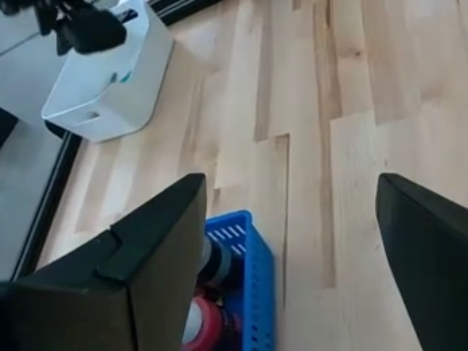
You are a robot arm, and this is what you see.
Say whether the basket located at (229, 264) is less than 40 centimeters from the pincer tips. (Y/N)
Y

